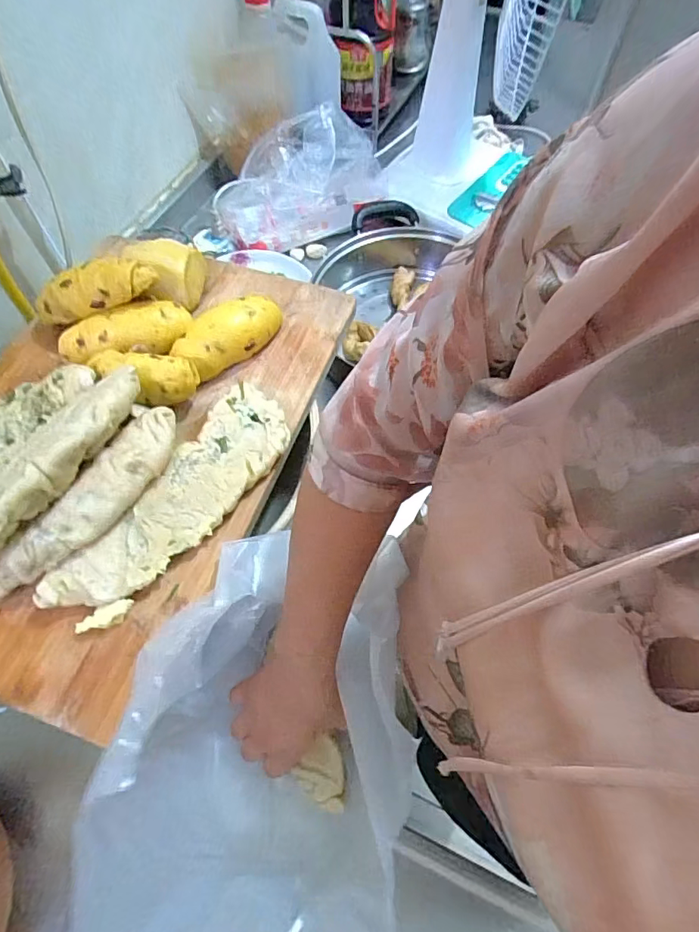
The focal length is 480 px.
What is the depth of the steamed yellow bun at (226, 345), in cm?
47.1
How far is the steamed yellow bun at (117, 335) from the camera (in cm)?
46.8
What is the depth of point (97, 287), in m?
0.445
